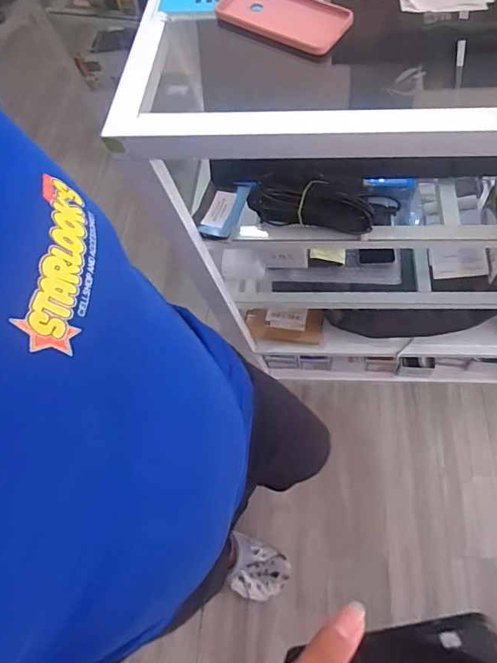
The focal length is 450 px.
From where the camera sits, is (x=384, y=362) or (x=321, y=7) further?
(x=384, y=362)

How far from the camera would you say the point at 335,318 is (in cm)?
103.7

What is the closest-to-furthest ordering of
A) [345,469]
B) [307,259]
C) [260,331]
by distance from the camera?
[307,259], [260,331], [345,469]

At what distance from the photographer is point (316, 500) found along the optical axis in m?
1.33

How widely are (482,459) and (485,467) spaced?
0.065ft

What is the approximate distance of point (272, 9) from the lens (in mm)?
494

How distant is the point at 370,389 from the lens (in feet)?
4.48

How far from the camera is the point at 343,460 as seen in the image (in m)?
1.35

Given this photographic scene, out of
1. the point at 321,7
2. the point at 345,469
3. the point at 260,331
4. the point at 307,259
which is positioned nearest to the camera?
the point at 321,7

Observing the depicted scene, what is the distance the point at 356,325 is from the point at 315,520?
57.5cm

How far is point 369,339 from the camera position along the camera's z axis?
1067 millimetres

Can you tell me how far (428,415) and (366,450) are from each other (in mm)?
205

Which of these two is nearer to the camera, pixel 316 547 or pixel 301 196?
pixel 301 196

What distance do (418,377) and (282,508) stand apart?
1.687ft

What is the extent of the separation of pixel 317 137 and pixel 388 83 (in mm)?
285

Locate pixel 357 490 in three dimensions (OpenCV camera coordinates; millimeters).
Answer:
(313, 422, 1319)

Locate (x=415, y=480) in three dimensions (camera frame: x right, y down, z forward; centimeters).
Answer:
(47.2, 39.7, 129.8)

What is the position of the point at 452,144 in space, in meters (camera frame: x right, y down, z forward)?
(0.207, -0.187, 0.404)

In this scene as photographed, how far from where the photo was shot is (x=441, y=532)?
4.059ft

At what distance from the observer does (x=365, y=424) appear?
4.476 feet

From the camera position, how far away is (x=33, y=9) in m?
1.31

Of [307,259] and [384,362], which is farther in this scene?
[384,362]

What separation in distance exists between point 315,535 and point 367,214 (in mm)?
961
